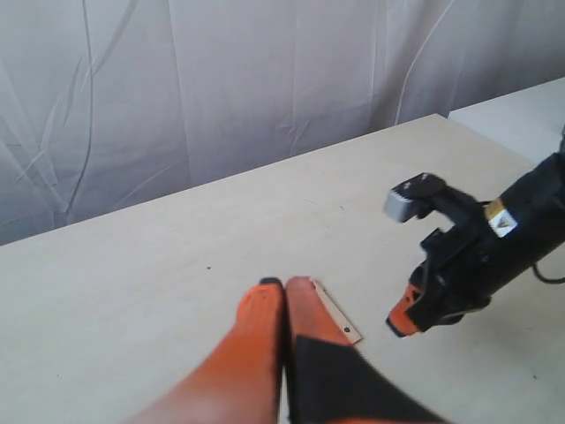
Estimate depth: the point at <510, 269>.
0.370 meters
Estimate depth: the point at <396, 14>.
0.979 meters
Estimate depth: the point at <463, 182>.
0.853 meters
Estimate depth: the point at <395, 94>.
1.126 meters
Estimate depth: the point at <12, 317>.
0.558 meters
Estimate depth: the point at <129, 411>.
0.469 meters
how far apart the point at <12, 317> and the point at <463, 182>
0.778 meters
